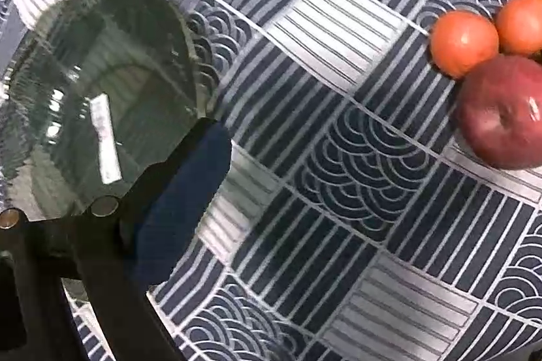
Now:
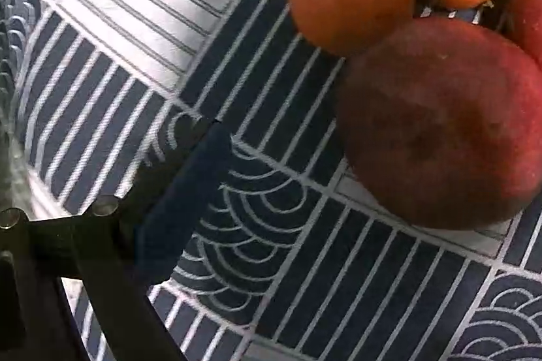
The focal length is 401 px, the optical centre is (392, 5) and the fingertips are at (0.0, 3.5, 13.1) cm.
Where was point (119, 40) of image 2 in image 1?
[312, 59]
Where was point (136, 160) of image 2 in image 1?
[320, 134]
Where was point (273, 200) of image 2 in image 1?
[407, 162]
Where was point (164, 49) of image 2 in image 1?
[343, 67]
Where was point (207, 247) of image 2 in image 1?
[362, 188]
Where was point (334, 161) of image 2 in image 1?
[446, 140]
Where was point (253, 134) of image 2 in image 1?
[398, 121]
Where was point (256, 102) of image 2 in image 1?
[402, 102]
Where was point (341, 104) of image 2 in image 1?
[454, 105]
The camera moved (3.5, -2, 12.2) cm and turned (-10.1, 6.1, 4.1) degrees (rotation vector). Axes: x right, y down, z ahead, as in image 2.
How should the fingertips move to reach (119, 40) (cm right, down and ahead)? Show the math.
In image 1: (312, 59)
Lens distortion: too large to triangulate
Depth by eye: about 14.4 cm
Right of the camera: about -11.8 cm
Down from the camera: about 1.5 cm
From the fingertips = (right, down, depth) - fingertips = (-11.8, 1.5, 14.4) - (0.0, 3.5, 13.1) = (-11.8, -2.0, 1.3) cm
Is that point where the fingertips would close? no
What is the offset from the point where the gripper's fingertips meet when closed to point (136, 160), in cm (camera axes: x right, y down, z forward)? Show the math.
In image 1: (320, 134)
Lens distortion: too large to triangulate
Depth by eye: about 13.0 cm
Right of the camera: about -10.4 cm
Down from the camera: about 6.3 cm
From the fingertips = (right, down, depth) - fingertips = (-10.4, 6.3, 13.0) - (0.0, 3.5, 13.1) = (-10.4, 2.8, -0.1) cm
Is that point where the fingertips would close? no
